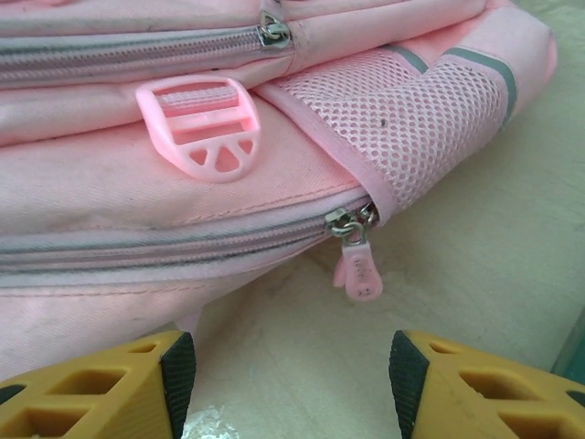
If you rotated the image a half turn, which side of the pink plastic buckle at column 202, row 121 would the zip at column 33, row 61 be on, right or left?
right
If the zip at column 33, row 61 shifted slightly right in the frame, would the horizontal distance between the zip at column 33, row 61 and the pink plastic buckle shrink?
yes
